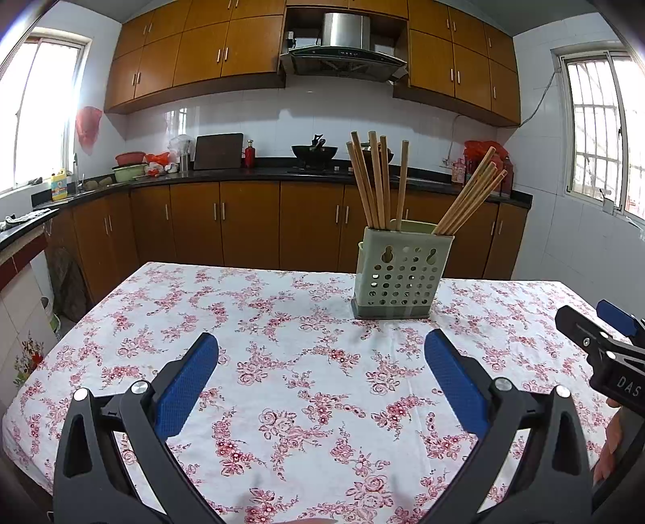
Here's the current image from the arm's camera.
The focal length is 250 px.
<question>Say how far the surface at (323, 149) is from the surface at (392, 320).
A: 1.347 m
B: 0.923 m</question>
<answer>A</answer>
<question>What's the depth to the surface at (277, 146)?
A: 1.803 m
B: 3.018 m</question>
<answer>A</answer>
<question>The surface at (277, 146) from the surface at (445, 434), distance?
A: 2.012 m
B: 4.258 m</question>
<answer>A</answer>
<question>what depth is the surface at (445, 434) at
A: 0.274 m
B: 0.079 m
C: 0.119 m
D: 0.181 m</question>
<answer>D</answer>
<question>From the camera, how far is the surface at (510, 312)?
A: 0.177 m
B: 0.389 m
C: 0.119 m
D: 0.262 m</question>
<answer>B</answer>
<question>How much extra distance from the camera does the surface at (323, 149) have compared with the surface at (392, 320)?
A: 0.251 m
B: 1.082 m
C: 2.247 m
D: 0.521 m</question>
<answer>B</answer>
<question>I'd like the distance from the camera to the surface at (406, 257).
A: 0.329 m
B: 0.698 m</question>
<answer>A</answer>
